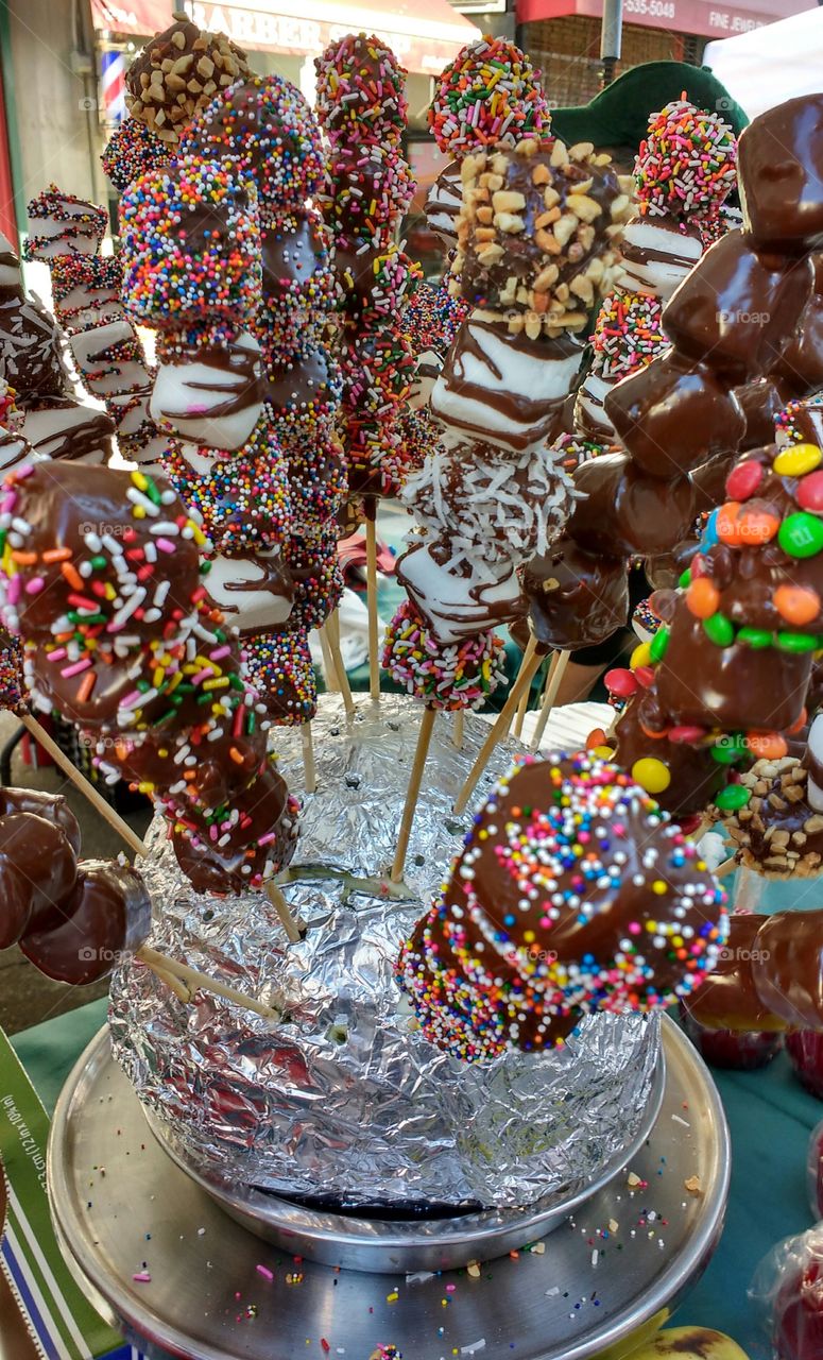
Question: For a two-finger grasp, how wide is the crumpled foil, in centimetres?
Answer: 22.3

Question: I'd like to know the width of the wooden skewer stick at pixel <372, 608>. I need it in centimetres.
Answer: 0.4

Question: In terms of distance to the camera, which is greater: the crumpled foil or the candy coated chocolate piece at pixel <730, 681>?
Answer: crumpled foil

